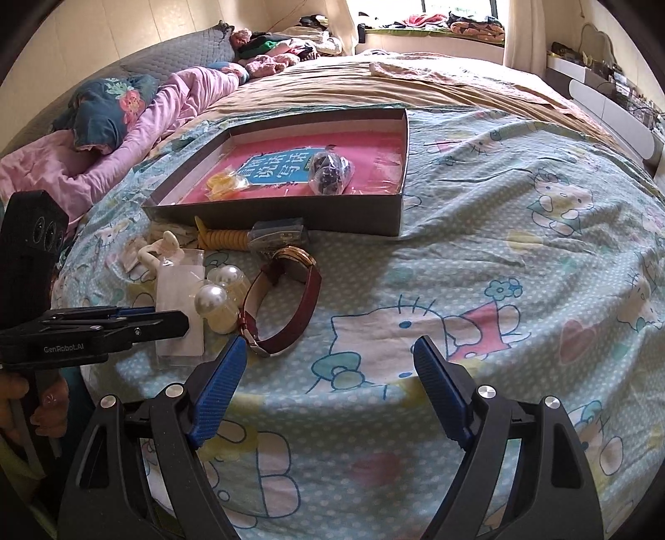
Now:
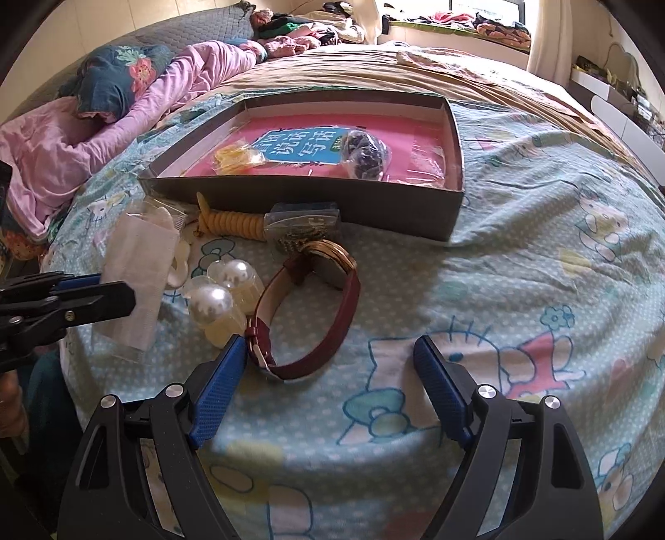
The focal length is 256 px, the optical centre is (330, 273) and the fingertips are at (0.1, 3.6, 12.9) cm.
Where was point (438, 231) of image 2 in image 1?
[388, 228]
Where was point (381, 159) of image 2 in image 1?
[339, 175]
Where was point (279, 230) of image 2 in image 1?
[259, 244]
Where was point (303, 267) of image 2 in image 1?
[277, 270]
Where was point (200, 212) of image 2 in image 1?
[199, 232]
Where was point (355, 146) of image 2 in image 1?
[320, 166]
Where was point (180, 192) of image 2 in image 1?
[180, 217]
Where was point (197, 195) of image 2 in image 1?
[195, 218]
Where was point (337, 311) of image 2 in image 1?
[301, 299]
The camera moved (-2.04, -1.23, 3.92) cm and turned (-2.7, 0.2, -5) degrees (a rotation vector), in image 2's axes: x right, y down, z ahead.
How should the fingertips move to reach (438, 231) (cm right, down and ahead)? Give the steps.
Same point in image 1: (388, 228)
Lens distortion: too large to triangulate
Depth by eye ≈ 14.4 cm
Right of the camera ≈ 6.6 cm
Down from the camera ≈ -2.6 cm
From the fingertips = (right, down, depth) - fingertips = (6.6, -2.6, 14.4) - (0.1, 3.6, 12.9) = (6.5, -6.2, 1.5) cm
Would the fingertips close on that exact spot? no
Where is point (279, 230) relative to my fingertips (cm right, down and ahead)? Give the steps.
Same point in image 1: (259, 244)
Lens distortion: small
Corrected for the turn = (259, 244) rotated by (2.7, -0.2, 5) degrees = (261, 226)
Shift in x = 261 - 279 = -18 px
Pixels from centre = 261 - 330 = -69 px
Depth = (focal length × move right - pixels from centre × move ahead) / shift = (256 × (-2.04) - (-69) × 3.92) / (-18) = (-522.24 - (-270.48)) / (-18) = -251.76 / (-18) = 14.0 cm
Right of the camera = (x - centre x) × depth / focal length = (279 - 330) × 14.0 / 256 = -2.8 cm
Down from the camera = (y - centre y) × depth / focal length = (230 - 273) × 14.0 / 256 = -2.4 cm
From the fingertips = (right, down, depth) - fingertips = (-2.8, -2.4, 14.0) - (0.1, 3.6, 12.9) = (-2.9, -6.0, 1.1) cm
Would the fingertips close on that exact spot? no
